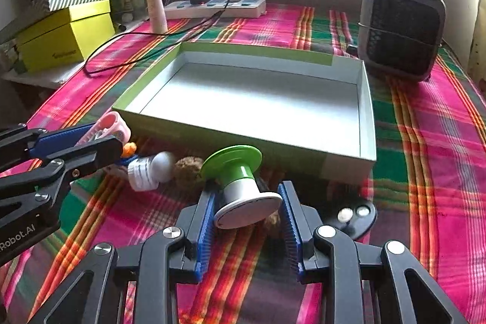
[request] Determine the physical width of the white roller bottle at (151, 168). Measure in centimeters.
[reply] 2.7
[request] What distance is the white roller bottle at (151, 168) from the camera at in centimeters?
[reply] 17.2
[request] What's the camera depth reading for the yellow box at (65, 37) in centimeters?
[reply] 36.2
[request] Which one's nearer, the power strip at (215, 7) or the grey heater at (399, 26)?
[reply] grey heater
